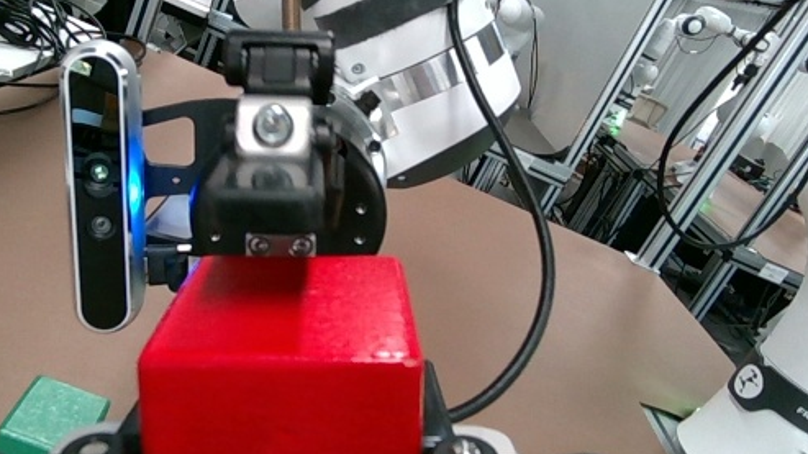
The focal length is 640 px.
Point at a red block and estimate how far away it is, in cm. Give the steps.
Pixel: (282, 363)
Opposite edges: (140, 398), (420, 398)
Apparent size = 420 - 140 = 280 px
Physical size ≈ 4.9 cm
Depth = focal length * physical size / apparent size = 640 * 4.9 / 280 = 11.2 cm
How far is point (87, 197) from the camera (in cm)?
23.0
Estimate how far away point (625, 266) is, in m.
1.31
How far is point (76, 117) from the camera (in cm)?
22.3
